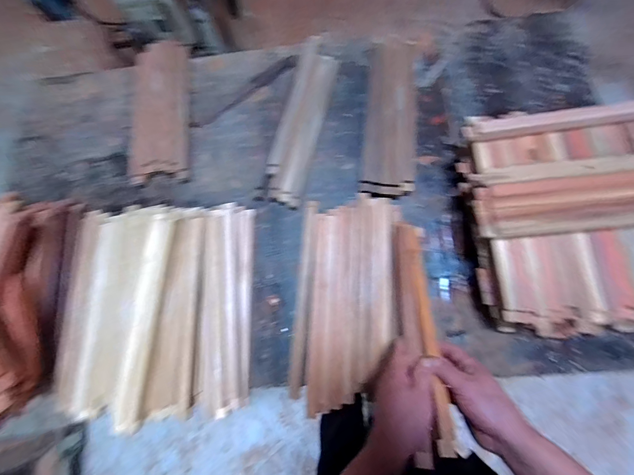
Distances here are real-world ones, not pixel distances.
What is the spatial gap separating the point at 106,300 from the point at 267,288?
0.29 meters

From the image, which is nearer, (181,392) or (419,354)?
(419,354)

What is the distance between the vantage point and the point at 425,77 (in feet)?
2.23

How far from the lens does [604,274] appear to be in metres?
0.47

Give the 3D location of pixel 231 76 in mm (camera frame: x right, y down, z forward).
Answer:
(-209, -394, 732)

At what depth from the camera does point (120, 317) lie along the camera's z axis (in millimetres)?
532

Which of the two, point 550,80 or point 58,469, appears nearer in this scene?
point 550,80

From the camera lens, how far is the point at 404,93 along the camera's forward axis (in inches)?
25.41

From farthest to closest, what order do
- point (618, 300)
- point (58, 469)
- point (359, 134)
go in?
point (58, 469), point (359, 134), point (618, 300)

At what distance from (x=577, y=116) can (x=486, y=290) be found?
0.36m

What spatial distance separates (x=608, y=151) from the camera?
506mm

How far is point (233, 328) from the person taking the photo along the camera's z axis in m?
0.53

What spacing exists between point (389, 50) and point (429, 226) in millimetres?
379

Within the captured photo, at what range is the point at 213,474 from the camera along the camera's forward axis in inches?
45.58

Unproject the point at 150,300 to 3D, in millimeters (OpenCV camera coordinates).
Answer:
(-293, 111, 530)

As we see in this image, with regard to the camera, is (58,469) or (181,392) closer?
(181,392)

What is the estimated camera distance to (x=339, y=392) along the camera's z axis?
1.651 feet

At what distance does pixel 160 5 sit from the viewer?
108.6 centimetres

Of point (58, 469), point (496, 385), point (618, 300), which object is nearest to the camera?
point (496, 385)

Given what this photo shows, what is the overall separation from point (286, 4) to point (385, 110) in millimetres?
1529

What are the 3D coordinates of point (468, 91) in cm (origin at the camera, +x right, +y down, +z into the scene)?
(33.9, -32.7, 67.2)

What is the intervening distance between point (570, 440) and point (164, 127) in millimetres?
1651

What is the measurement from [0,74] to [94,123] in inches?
58.20
